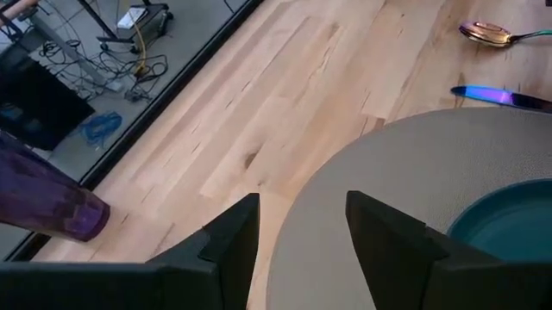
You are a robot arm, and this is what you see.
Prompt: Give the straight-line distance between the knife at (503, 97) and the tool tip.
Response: 31 cm

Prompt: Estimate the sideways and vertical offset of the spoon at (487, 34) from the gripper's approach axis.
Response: right: 25 cm, up: 8 cm

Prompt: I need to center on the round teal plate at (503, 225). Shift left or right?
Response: right

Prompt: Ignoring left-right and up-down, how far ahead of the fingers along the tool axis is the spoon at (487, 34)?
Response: 28 cm

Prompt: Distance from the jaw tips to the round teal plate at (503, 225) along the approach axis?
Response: 9 cm

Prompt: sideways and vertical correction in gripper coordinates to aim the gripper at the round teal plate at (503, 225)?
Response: right: 17 cm, down: 7 cm

